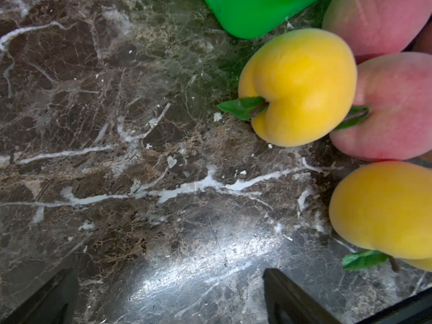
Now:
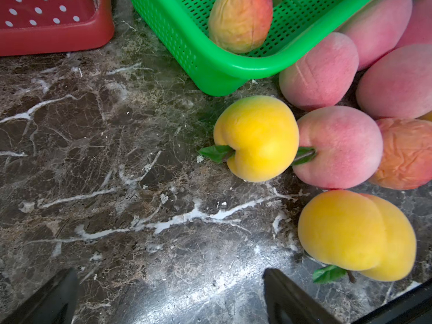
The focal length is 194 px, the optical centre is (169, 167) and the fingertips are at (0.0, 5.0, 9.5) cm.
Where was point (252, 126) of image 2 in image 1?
[302, 65]
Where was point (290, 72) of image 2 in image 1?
[344, 7]
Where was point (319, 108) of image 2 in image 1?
[379, 56]
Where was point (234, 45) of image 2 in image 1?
out of view
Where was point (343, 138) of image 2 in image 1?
[417, 91]
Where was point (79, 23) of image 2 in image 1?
out of view
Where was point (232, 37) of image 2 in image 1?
out of view
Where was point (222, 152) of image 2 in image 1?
[248, 107]
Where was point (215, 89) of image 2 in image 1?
[243, 28]
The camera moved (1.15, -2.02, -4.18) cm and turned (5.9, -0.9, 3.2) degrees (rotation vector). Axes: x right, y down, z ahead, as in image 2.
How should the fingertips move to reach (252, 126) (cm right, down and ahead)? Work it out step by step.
Match in image 1: (302, 65)
Lens distortion: small
Corrected for the turn = (302, 65) rotated by (-5.9, 0.9, -3.2) degrees = (295, 81)
Shift in y = 81 - 126 = -45 px
Pixels from centre = 81 - 167 = -86 px
Depth = (focal length * move down - pixels from centre * move ahead) / shift = (194 * (-2.02) - (-86) * (-4.18)) / (-45) = (-391.88 - 359.48) / (-45) = -751.36 / (-45) = 16.7 cm
Right of the camera ~ 7.2 cm
Down from the camera ~ -3.3 cm
Offset = (right, down, depth) - fingertips = (7.2, -3.3, 16.7) - (0.0, 5.0, 9.5) = (7.2, -8.3, 7.2) cm
Between the fingers? no
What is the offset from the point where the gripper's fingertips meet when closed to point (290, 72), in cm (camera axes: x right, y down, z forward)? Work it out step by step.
Match in image 1: (344, 7)
Lens distortion: small
Corrected for the turn = (344, 7) rotated by (-5.9, 0.9, -3.2) degrees = (328, 28)
Shift in y = 28 - 72 = -44 px
Pixels from centre = 28 - 167 = -139 px
Depth = (focal length * move down - pixels from centre * move ahead) / shift = (194 * (-2.02) - (-139) * (-4.18)) / (-44) = (-391.88 - 581.02) / (-44) = -972.9 / (-44) = 22.1 cm
Right of the camera ~ 13.8 cm
Down from the camera ~ -10.2 cm
Offset = (right, down, depth) - fingertips = (13.8, -10.2, 22.1) - (0.0, 5.0, 9.5) = (13.8, -15.2, 12.6) cm
Between the fingers? no
